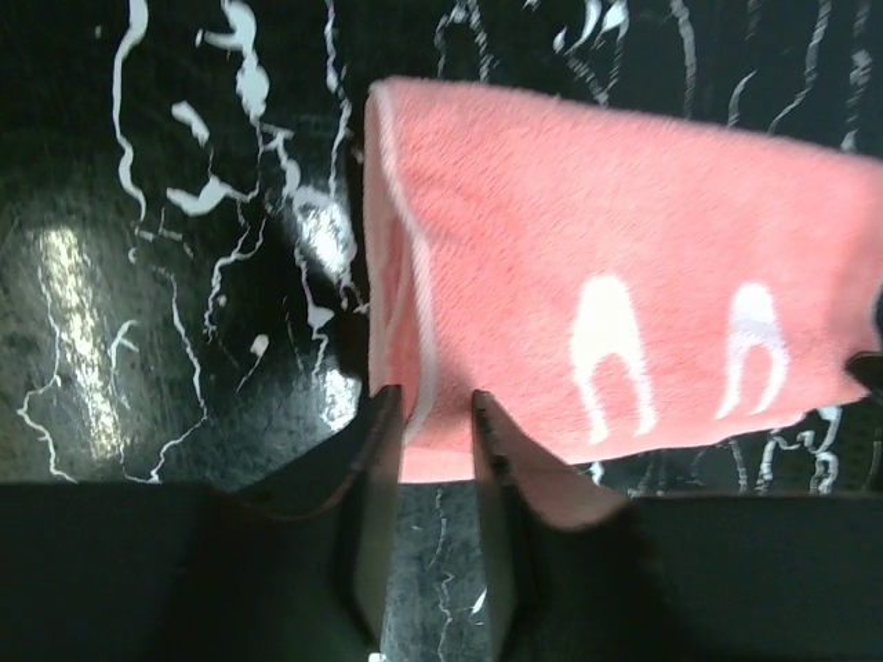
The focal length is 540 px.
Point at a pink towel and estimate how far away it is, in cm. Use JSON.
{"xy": [651, 282], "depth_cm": 19.7}
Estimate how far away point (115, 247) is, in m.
0.150
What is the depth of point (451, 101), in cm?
15.8
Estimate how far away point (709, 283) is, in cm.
21.0
